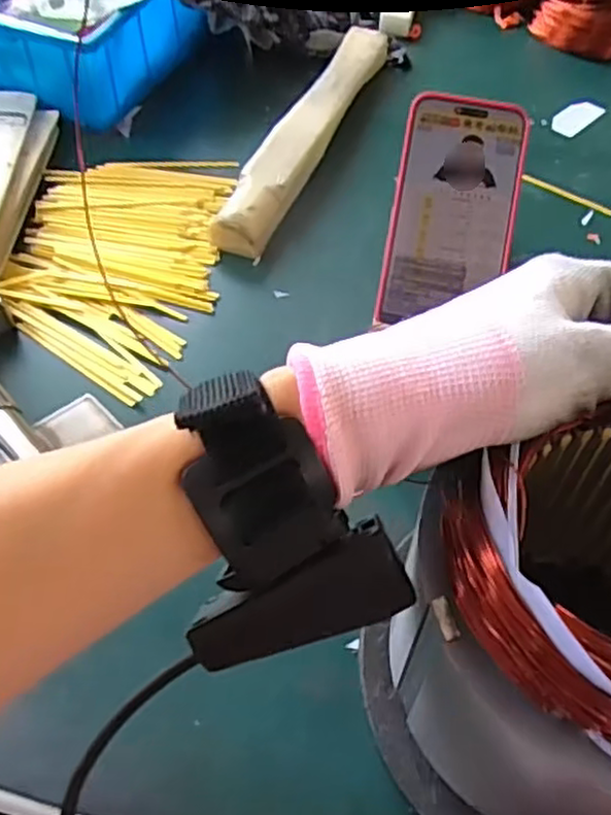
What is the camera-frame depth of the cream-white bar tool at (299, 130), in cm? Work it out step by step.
Edges: (368, 29), (226, 252)
True size across the line of sight ≈ 23.3 cm
Size in the image = sqrt((368 - 226)^2 + (252 - 29)^2) = 264 px
Focal length ≈ 720 px
Depth = focal length * true size / size in the image = 720 * 23.3 / 264 = 63.5 cm
